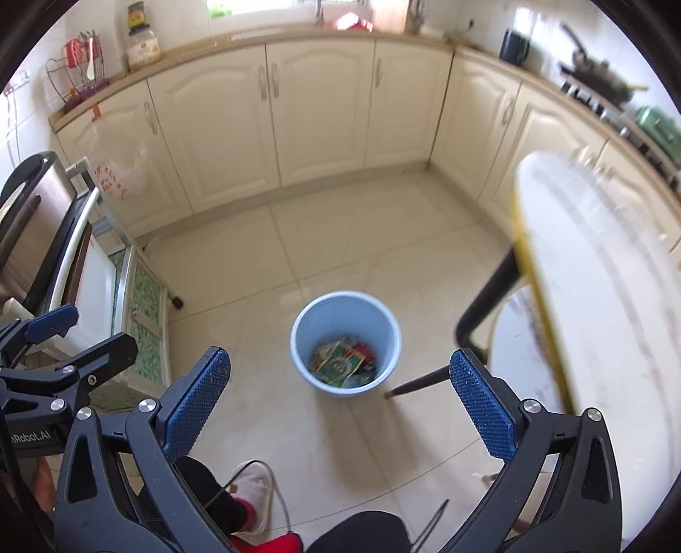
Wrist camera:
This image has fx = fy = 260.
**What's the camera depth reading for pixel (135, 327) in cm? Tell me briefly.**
Approximately 56.7 centimetres.

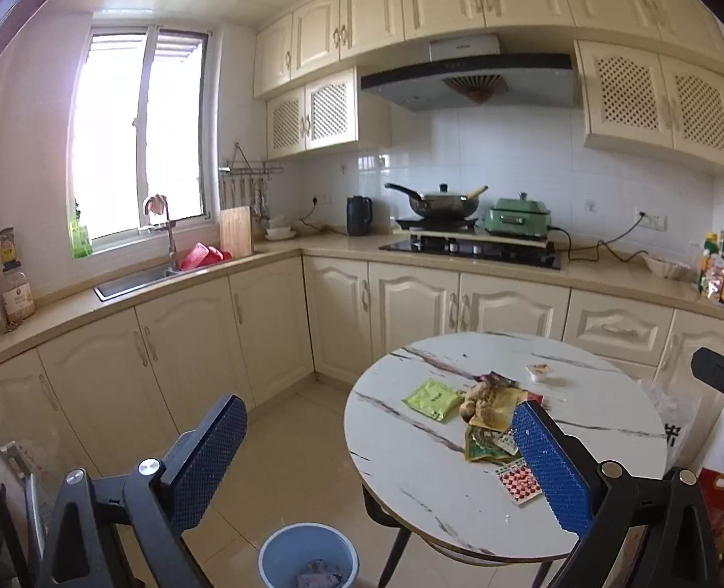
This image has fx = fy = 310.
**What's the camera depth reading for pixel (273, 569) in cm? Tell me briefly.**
Approximately 64.6 centimetres.

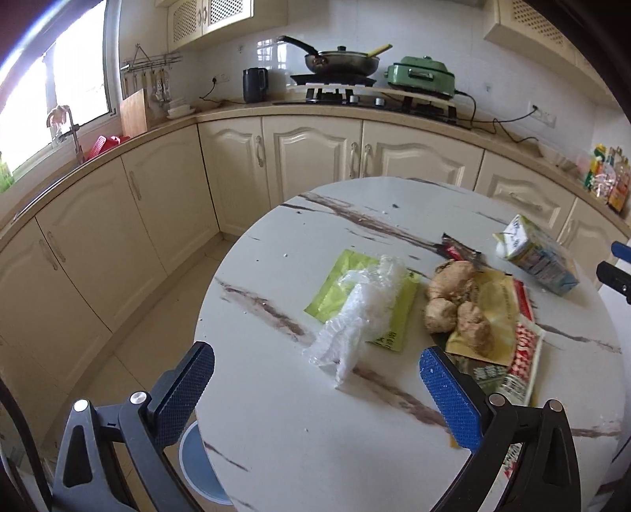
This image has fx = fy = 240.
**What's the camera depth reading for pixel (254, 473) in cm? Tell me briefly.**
Approximately 12.1 centimetres.

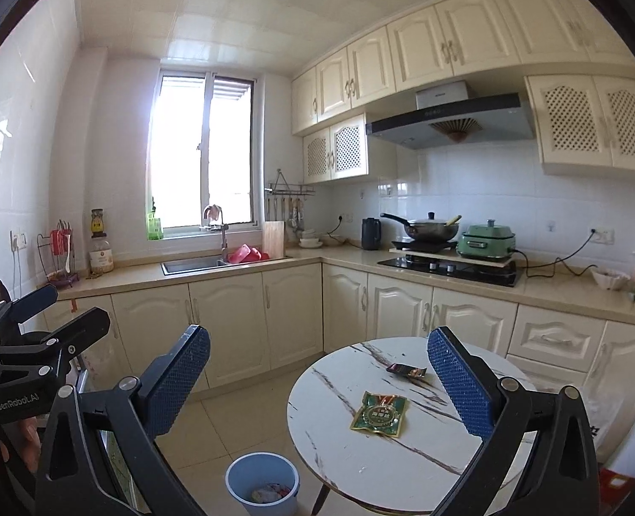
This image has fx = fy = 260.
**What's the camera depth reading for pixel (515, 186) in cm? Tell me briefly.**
Approximately 116.9 centimetres.

